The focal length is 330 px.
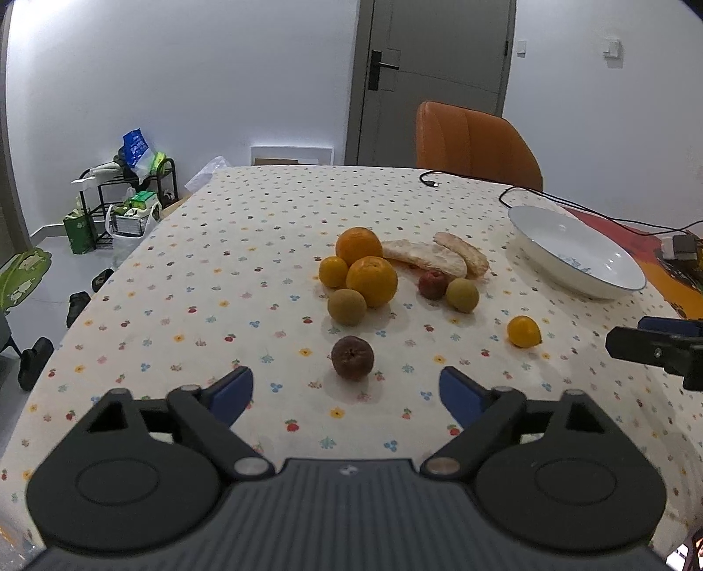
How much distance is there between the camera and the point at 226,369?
7.64 inches

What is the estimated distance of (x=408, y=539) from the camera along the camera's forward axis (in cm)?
4.0

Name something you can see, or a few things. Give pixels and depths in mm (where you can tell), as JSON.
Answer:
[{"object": "dark brown fruit", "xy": [353, 357], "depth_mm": 189}, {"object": "black cable", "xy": [573, 204]}, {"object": "orange chair", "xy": [477, 147], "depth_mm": 799}, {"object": "shelf rack", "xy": [87, 211], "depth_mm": 1538}, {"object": "small red fruit", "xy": [432, 284], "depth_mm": 267}]

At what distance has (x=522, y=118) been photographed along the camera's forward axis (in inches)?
55.65

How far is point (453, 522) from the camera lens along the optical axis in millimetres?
43

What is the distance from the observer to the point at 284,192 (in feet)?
1.515

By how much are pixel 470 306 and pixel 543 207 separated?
0.485 metres

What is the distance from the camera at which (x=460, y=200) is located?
0.509m

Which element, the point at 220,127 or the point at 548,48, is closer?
the point at 548,48

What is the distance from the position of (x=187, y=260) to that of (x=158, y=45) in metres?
1.880

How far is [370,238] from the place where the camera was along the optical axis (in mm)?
278

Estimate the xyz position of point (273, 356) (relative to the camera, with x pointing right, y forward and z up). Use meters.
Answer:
(-0.050, 0.208, -0.041)

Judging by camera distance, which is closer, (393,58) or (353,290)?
(353,290)

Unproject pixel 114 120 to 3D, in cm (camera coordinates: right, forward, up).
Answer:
(-143.6, 140.4, 106.1)

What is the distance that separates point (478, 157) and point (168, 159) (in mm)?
1623

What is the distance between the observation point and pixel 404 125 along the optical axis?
165.2 cm

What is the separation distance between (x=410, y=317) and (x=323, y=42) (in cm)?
174.2

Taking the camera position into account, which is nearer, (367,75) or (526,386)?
(526,386)
